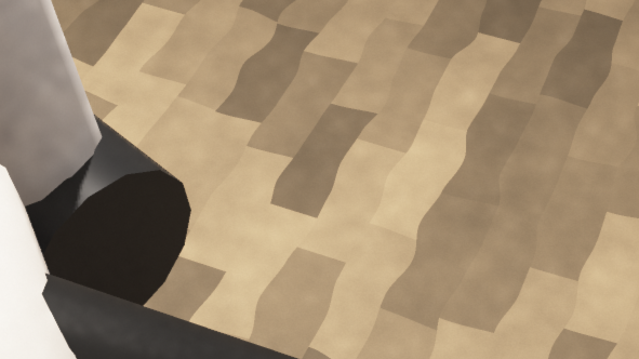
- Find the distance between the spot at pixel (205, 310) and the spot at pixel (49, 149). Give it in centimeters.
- roughly 25.8cm
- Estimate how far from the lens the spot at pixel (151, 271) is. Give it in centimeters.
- The camera is 57.5cm from the spot at pixel (151, 271).
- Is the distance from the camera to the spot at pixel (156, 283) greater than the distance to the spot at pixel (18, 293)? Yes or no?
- Yes
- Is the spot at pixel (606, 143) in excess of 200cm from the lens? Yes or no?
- No
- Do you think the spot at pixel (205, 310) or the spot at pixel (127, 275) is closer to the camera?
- Looks like the spot at pixel (127, 275).
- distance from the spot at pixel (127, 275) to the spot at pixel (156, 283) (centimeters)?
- Best guess: 2.2cm.
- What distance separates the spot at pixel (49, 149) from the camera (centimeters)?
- Looks like 51.0cm.
